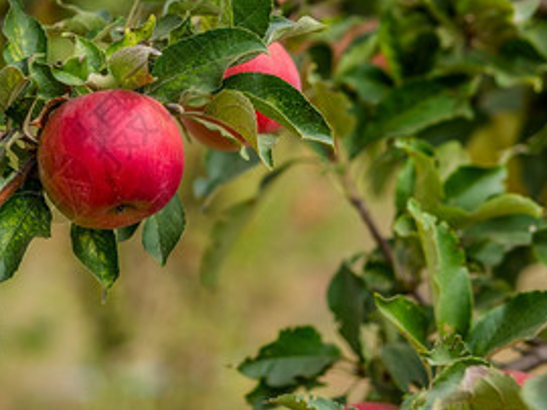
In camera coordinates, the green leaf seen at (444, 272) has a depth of 865mm.
